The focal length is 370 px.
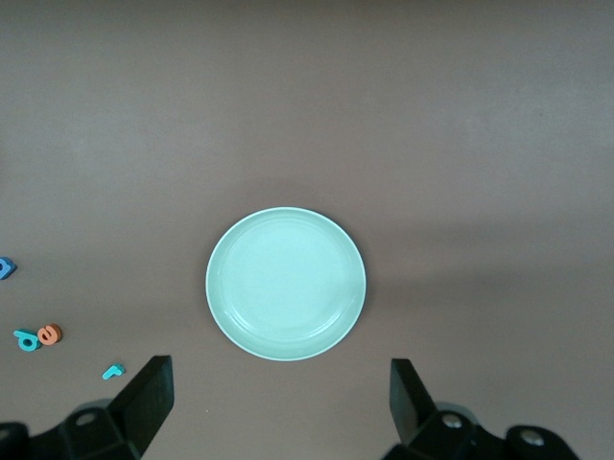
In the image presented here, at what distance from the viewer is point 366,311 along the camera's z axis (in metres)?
0.49

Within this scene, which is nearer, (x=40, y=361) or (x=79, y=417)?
(x=79, y=417)

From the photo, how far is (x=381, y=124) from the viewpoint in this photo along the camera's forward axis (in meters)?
0.46

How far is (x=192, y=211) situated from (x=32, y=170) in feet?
0.67

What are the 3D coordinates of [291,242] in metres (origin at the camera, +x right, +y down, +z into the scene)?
(-0.023, 0.015, 0.473)

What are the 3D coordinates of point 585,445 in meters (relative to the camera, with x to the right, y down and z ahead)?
(0.390, 0.302, 0.520)

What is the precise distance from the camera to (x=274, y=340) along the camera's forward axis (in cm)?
48.7

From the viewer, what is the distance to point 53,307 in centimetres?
48.5

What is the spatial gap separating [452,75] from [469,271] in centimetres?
24.8

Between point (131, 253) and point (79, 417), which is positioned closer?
point (79, 417)

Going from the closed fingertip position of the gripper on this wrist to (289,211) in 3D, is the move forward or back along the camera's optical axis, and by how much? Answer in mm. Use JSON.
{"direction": "forward", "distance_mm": 287}

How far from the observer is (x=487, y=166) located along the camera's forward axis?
465 mm

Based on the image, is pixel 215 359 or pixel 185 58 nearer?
pixel 185 58

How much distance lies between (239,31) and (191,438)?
1.774ft

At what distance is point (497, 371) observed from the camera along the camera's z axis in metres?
0.50

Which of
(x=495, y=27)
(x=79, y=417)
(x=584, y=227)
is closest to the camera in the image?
(x=79, y=417)

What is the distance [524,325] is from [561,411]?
141mm

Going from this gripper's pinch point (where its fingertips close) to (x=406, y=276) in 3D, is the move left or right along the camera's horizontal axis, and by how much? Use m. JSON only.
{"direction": "right", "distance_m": 0.137}

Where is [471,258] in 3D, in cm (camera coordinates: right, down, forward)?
(21.1, 3.5, 48.1)

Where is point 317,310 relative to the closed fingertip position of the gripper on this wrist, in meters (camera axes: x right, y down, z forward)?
(0.021, 0.043, 0.323)

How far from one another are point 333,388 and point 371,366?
61mm

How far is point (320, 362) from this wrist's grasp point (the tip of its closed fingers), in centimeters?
35.7

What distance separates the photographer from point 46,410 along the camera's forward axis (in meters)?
0.51

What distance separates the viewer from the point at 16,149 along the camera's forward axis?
0.46 meters

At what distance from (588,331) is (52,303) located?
71.7cm

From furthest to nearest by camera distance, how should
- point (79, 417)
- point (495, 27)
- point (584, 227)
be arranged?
point (584, 227), point (495, 27), point (79, 417)

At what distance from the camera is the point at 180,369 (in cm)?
50.0
